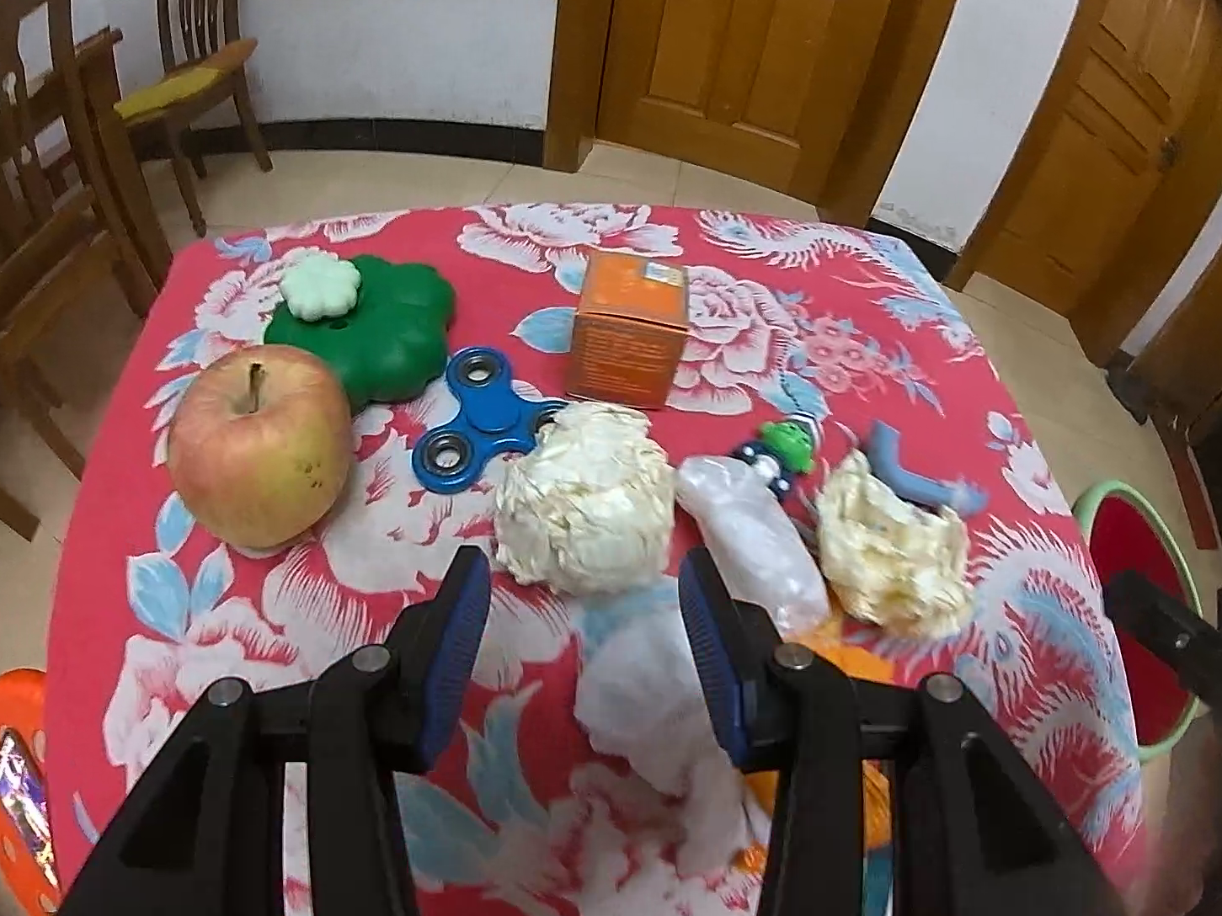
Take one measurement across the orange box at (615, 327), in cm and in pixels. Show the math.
Real span ≈ 4.2 cm
Edge pixels: (574, 320), (684, 340)
Span in pixels = √((684 − 574)² + (340 − 320)²) = 112 px
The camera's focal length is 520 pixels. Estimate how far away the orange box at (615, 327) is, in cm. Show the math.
Depth = focal length × real span / span in pixels = 520 × 4.2 / 112 = 19.5 cm
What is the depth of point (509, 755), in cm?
14.3
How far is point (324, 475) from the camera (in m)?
0.153
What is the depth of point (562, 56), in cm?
112.3
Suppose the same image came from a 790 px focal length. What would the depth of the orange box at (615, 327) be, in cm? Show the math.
Depth = focal length × real span / span in pixels = 790 × 4.2 / 112 = 29.6 cm
